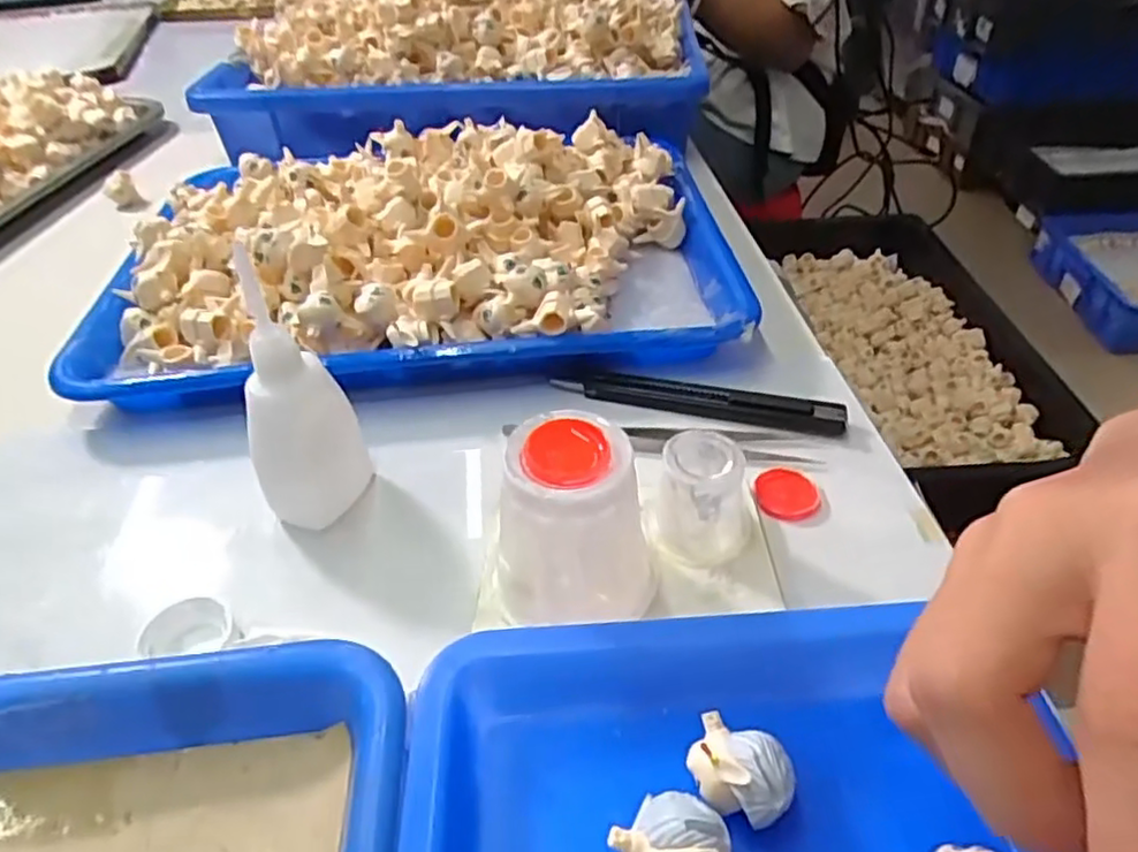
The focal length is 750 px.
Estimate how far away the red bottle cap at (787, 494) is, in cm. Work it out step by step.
Edges: (754, 494), (821, 494)
Real span across the line of sight ≈ 2.7 cm
Span in the image = 821 - 754 = 67 px
Depth = focal length * real span / span in the image = 750 * 2.7 / 67 = 30.2 cm
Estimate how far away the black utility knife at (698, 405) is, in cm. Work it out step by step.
Edges: (550, 380), (846, 423)
Real span across the line of sight ≈ 13.7 cm
Span in the image = sqrt((846 - 550)^2 + (423 - 380)^2) = 299 px
Depth = focal length * real span / span in the image = 750 * 13.7 / 299 = 34.4 cm
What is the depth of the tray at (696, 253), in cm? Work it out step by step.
Edges: (49, 387), (725, 239)
Real span across the line of sight ≈ 38.7 cm
Span in the image = sqrt((725 - 49)^2 + (387 - 239)^2) = 692 px
Depth = focal length * real span / span in the image = 750 * 38.7 / 692 = 41.9 cm
